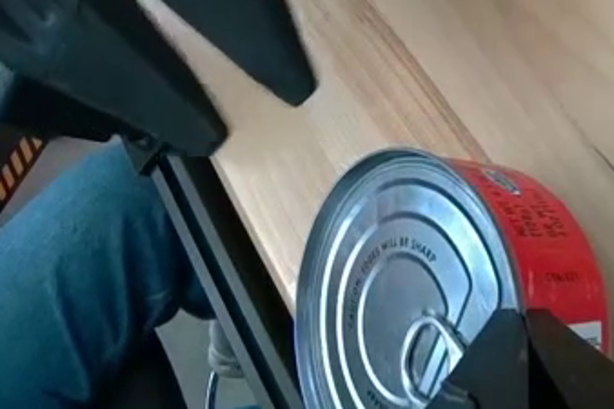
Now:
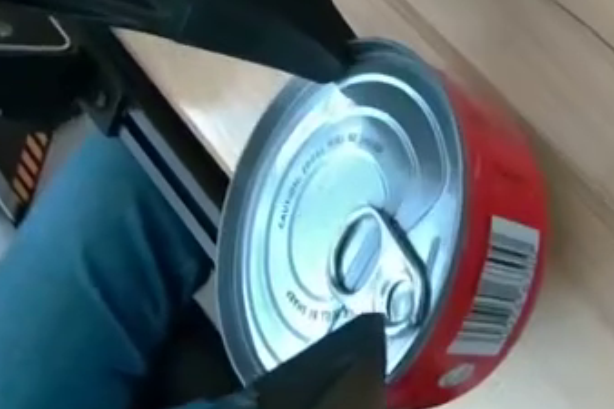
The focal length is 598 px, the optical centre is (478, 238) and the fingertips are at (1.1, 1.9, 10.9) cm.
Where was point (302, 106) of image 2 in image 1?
[356, 201]
